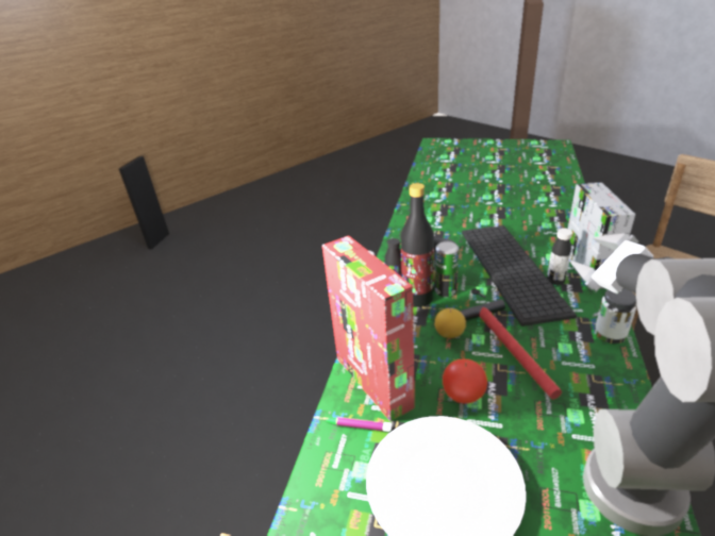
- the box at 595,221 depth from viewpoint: 44 in
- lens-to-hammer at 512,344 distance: 40 in
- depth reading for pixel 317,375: 85 in
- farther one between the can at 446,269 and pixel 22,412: Pixel 22,412
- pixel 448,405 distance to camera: 36 in
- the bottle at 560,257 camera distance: 46 in
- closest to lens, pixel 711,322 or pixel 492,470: Pixel 711,322
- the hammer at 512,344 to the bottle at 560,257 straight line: 11 in
